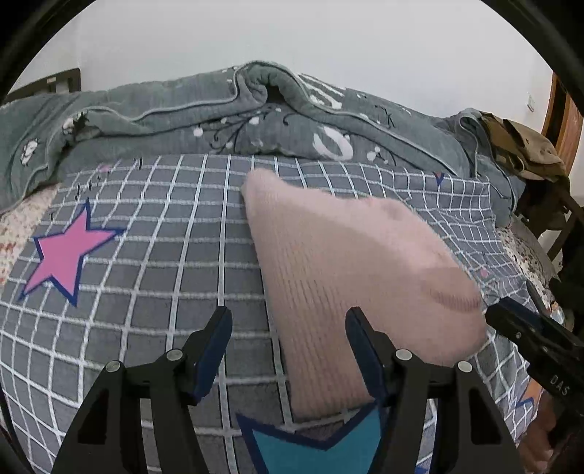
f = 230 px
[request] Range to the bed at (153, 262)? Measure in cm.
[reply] 20.2 centimeters.
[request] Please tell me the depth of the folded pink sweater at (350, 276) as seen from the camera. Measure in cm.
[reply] 16.5 centimeters.
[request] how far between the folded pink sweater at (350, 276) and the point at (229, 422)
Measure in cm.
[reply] 13.8 centimeters.
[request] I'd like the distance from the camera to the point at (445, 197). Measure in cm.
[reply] 42.4 centimeters.
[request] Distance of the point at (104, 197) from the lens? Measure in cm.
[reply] 24.6 centimeters.
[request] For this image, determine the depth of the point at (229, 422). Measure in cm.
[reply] 11.7 centimeters.
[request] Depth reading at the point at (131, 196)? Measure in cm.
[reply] 26.0 centimeters.
